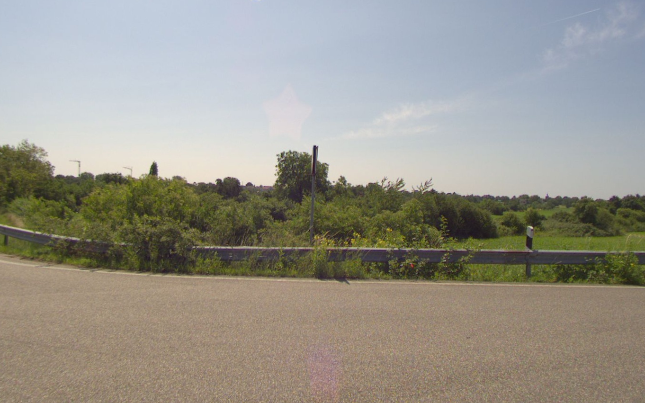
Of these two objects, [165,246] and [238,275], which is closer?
[238,275]

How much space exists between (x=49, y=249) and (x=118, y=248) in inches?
142

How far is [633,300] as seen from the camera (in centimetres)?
828

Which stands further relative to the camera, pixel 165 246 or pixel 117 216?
pixel 117 216

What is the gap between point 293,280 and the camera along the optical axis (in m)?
8.97

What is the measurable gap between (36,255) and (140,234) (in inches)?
141

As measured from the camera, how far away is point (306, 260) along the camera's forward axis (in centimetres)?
997

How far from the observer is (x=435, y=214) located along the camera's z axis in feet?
236

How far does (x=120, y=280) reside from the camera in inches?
334

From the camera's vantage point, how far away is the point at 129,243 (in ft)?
34.0

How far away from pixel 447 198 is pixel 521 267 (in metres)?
65.0

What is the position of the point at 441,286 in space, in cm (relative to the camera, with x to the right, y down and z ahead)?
(214, 149, 888)

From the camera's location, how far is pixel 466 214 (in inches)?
3144

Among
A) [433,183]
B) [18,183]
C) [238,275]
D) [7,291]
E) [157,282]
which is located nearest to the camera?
[7,291]

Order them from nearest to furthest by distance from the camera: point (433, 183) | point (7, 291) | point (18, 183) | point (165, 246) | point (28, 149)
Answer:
1. point (7, 291)
2. point (165, 246)
3. point (18, 183)
4. point (28, 149)
5. point (433, 183)

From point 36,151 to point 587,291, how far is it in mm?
59681

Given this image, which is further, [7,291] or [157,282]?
[157,282]

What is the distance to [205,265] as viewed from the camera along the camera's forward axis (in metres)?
9.72

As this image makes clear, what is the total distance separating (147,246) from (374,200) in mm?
56890

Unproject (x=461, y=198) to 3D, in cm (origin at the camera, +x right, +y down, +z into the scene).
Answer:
(2310, -52, 8220)

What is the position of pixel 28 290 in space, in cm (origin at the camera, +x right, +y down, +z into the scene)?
(-493, 143, 737)

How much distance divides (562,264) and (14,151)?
58.3 metres

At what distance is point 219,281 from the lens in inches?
337
